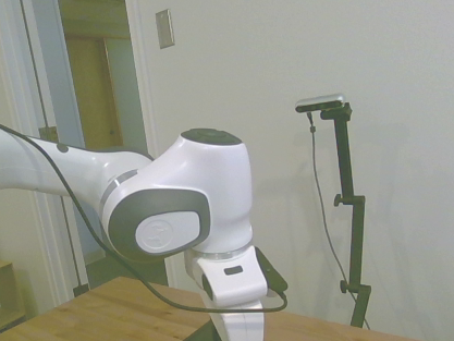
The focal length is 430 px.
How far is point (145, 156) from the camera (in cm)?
54.6
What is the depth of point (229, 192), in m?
0.46
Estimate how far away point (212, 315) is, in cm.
56.4
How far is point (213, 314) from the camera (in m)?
0.56
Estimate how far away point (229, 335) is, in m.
0.48
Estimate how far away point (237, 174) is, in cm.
46.1
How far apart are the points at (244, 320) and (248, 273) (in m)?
0.05
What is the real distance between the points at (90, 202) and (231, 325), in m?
0.23
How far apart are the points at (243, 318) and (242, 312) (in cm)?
0.7
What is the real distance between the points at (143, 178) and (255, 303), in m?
0.19
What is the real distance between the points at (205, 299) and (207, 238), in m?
0.14
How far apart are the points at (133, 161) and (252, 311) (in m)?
0.22
